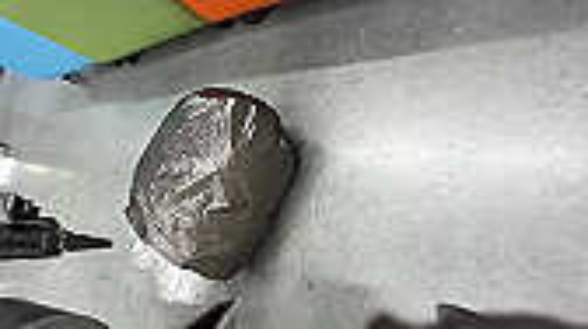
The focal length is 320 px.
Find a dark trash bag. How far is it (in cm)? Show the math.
Position in the image: (215, 169)
Edges: (172, 257), (251, 98)
Size in pixels = √((251 − 172)² + (257 − 98)²) = 178 px
Physical size ≈ 30.0 cm
Distance from the camera = focal length × physical size ÷ size in pixels = 320 × 30.0 ÷ 178 = 53.9 cm
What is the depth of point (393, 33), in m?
0.604
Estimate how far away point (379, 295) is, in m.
0.501
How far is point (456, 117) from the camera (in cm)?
50.4
